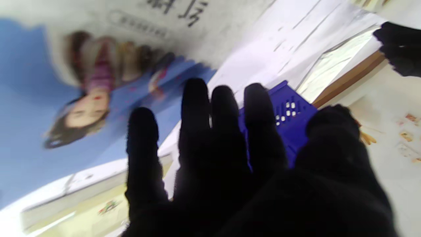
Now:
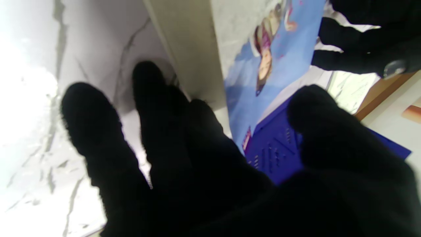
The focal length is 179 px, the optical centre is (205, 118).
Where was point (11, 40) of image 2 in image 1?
out of view
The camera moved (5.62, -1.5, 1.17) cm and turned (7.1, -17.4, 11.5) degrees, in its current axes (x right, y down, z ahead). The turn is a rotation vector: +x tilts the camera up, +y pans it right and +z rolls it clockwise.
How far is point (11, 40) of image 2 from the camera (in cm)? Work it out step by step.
In image 1: out of view, so can't triangulate
Depth by eye ≈ 6.7 cm
